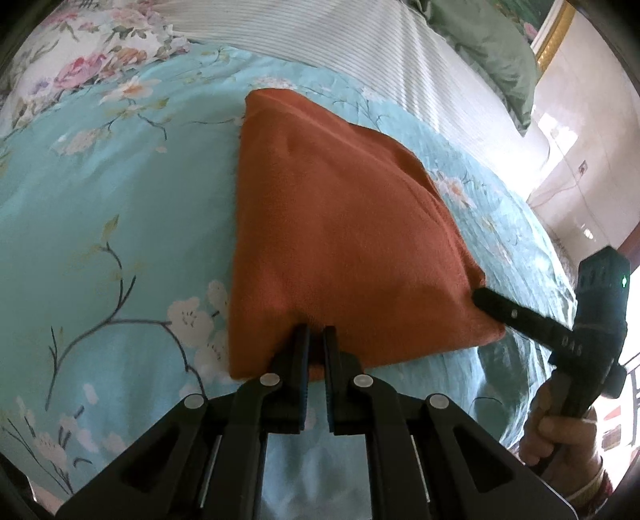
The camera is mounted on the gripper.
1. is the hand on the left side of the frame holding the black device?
No, the hand is on the right
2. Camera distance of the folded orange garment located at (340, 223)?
14.8 cm.
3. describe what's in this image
A black gripper points at a folded rust-orange cloth on a bed with a light blue floral cover, with pillows behind it and a hand holding a second black device at the right.
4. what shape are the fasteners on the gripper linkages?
Small and round
